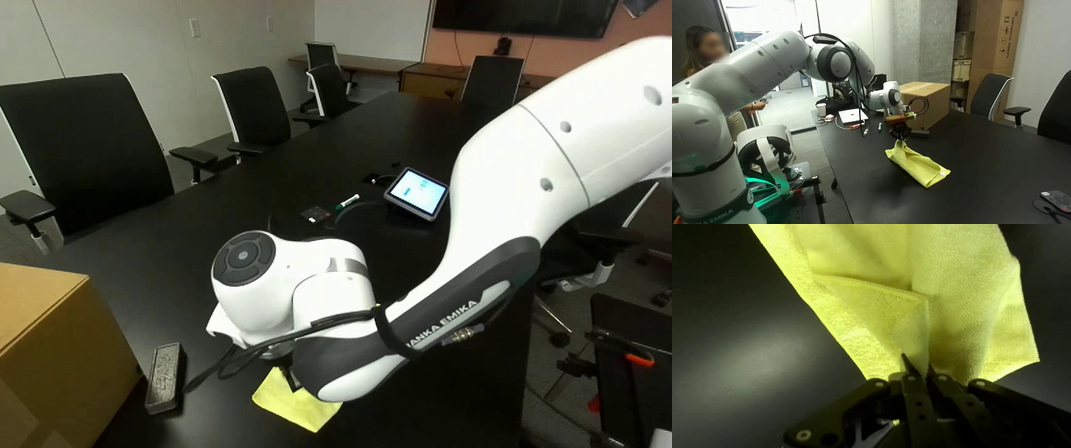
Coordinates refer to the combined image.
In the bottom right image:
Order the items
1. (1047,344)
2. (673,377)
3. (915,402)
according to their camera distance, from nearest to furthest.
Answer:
1. (915,402)
2. (1047,344)
3. (673,377)

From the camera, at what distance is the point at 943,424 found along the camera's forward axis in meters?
0.094

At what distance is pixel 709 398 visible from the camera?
27.3cm

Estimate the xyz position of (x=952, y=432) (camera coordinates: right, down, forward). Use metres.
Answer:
(0.031, 0.037, 0.089)

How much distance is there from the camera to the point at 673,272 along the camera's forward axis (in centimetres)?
21.7

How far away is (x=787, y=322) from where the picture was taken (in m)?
0.235

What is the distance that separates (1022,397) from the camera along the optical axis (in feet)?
0.354

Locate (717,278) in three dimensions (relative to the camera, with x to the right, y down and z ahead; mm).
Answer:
(-151, -57, 224)

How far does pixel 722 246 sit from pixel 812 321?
0.105 metres

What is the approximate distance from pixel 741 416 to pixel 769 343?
0.101 meters

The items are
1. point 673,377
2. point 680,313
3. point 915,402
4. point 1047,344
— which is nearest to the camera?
point 915,402

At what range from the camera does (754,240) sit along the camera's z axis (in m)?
0.213

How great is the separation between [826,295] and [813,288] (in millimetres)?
13

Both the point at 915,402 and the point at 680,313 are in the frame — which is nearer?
the point at 915,402

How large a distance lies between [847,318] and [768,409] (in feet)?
0.499

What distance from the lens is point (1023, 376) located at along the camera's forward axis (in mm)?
208

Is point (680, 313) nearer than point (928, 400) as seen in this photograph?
No

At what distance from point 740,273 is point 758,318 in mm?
47

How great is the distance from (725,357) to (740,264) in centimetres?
10.5

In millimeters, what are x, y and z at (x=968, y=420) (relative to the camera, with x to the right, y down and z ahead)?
(37, 32, 87)

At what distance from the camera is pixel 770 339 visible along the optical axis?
242mm

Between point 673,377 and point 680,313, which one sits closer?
point 680,313

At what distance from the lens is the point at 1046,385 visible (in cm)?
20.4
